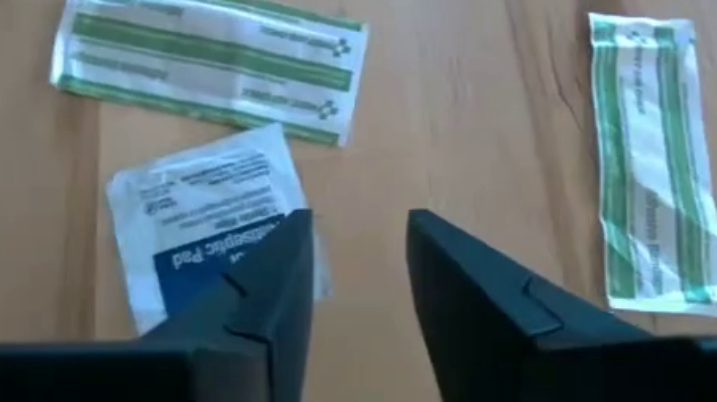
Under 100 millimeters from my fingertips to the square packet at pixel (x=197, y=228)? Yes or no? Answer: Yes
